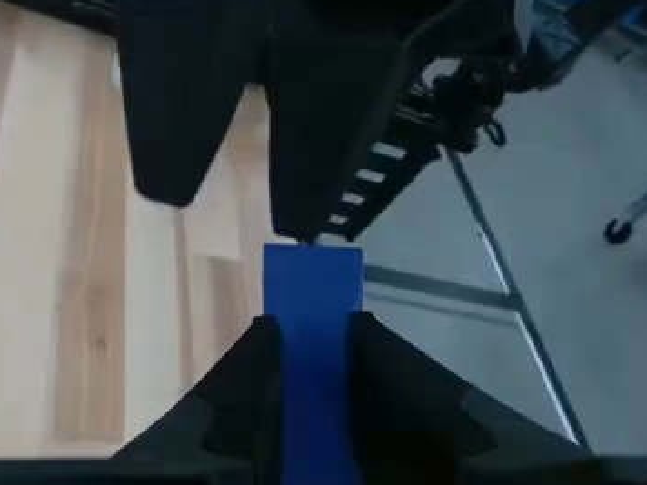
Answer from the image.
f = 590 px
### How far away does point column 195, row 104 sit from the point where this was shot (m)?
Around 0.097 metres

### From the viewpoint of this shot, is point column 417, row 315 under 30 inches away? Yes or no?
No

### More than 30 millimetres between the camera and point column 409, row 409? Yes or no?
Yes

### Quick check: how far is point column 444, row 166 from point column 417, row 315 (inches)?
Around 37.2 inches

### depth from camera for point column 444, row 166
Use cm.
Around 261.8 centimetres

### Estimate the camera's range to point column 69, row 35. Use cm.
Around 49.1 centimetres

